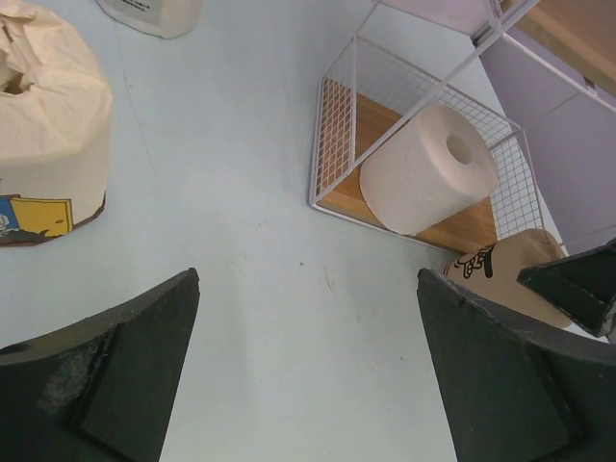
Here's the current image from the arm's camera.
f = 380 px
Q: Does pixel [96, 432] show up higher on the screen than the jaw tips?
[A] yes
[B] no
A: B
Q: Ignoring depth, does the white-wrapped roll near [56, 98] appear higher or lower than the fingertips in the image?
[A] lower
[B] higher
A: B
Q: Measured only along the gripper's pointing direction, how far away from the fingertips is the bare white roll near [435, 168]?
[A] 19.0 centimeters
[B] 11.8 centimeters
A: A
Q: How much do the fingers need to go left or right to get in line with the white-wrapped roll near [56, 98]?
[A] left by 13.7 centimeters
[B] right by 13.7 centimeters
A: A
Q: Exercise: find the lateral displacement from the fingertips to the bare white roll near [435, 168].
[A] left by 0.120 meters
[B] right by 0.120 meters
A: B
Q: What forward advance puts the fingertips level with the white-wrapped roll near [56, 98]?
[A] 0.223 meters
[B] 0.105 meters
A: B
